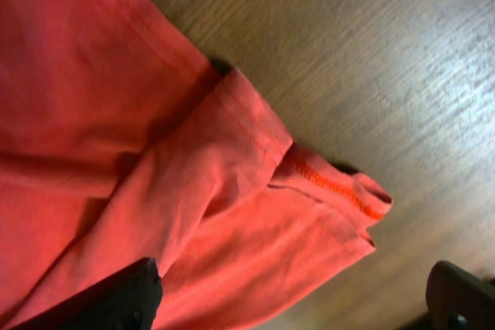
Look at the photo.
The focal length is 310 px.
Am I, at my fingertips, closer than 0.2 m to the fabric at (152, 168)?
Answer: yes
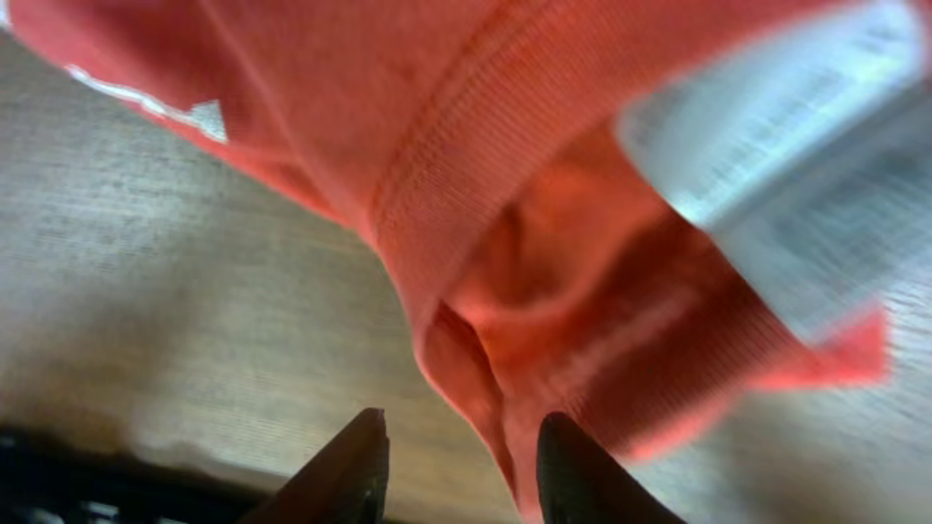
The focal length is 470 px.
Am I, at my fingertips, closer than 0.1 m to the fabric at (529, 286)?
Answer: yes
